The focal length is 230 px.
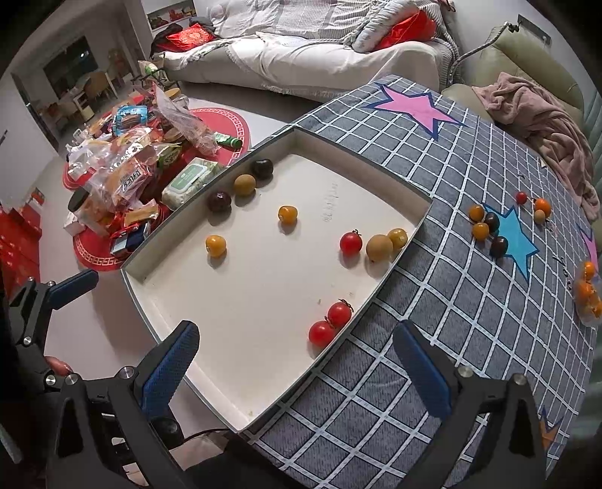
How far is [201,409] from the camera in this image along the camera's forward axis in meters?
0.62

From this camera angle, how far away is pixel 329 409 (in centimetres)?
16.8

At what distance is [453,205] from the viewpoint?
0.25 meters

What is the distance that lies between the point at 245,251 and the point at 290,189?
0.10 meters

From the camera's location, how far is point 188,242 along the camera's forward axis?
0.25 meters

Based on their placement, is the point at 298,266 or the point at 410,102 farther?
the point at 410,102

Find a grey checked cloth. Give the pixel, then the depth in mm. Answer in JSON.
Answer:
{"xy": [432, 300], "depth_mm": 200}

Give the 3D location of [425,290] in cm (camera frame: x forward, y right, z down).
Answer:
(20.5, 13.1, 3.3)

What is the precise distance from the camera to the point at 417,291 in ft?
0.68

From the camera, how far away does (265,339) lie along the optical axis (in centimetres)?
19.8

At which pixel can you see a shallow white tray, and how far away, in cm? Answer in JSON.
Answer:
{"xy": [263, 320], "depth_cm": 20.6}

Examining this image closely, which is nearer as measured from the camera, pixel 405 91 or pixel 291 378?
pixel 291 378

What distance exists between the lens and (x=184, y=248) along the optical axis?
246 millimetres

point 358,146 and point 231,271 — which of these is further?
point 358,146

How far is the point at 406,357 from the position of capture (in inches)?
3.22

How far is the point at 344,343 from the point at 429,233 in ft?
0.52

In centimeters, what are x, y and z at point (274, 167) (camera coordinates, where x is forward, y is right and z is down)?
(29.1, -2.7, -11.9)

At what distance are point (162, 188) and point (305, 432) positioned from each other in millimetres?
593

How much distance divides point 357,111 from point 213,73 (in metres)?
1.72
